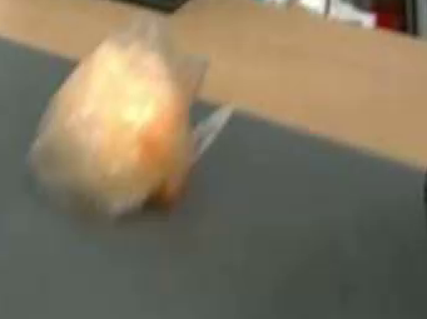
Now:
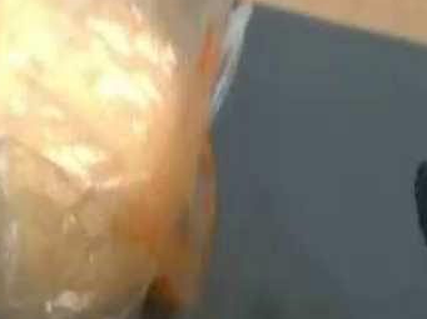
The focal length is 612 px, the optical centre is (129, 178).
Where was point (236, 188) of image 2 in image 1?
[215, 188]
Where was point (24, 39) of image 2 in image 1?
[114, 75]
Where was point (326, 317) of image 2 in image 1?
[251, 239]
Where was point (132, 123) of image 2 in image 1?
[156, 112]
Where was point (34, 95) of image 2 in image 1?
[116, 96]
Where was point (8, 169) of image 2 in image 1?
[102, 125]
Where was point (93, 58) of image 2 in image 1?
[142, 85]
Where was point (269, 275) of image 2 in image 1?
[225, 220]
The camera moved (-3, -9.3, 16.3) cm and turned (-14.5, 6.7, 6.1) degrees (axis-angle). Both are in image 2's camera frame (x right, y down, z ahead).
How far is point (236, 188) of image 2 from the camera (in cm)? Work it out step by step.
Match in image 1: (215, 188)
Lens distortion: small
With the camera's turn undone = (215, 188) rotated by (14.5, -6.7, -6.1) degrees = (136, 25)
Disparity in y = 25 − 188 = -163 px
Pixels from centre = 25 − 178 = -153 px
Depth = (focal length × move down − pixels from centre × move ahead) ÷ disparity = (612 × (-9.3) − (-153) × 16.3) ÷ (-163) = (-5691.6 − (-2493.9)) ÷ (-163) = -3197.7 ÷ (-163) = 19.6 cm
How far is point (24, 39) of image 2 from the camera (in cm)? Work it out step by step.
Match in image 1: (114, 75)
Lens distortion: small, but non-square pixels can throw off triangulation
Depth ≈ 13.5 cm
